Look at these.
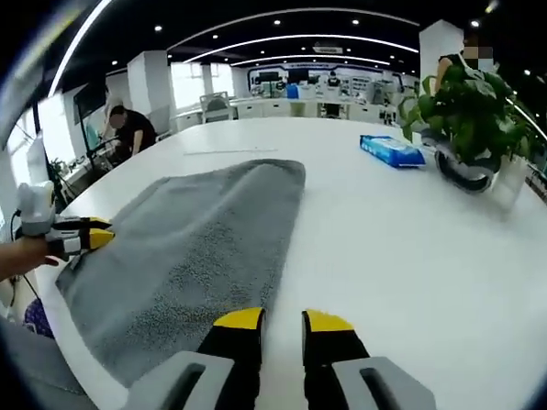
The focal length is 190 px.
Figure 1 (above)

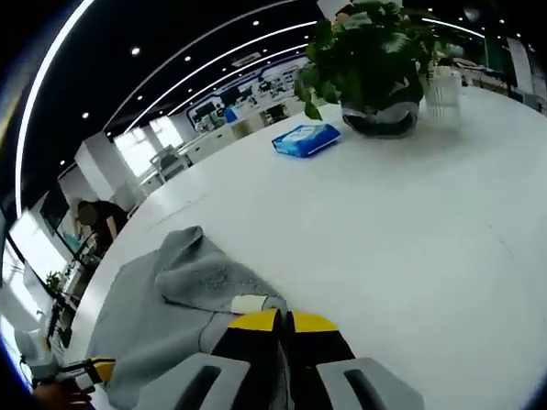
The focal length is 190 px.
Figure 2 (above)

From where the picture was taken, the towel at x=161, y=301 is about 21.5 cm away.
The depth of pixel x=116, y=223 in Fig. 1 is 26.6 cm.
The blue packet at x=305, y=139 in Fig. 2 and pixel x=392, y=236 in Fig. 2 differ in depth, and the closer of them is pixel x=392, y=236 in Fig. 2.
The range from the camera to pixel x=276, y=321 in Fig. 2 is 8.8 cm.
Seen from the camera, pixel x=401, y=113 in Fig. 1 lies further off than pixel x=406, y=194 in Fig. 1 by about 13.3 cm.
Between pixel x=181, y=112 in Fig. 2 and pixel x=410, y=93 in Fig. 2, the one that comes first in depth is pixel x=410, y=93 in Fig. 2.
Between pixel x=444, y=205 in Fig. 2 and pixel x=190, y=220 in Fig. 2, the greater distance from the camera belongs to pixel x=190, y=220 in Fig. 2.
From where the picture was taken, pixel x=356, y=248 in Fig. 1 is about 19.1 cm away.
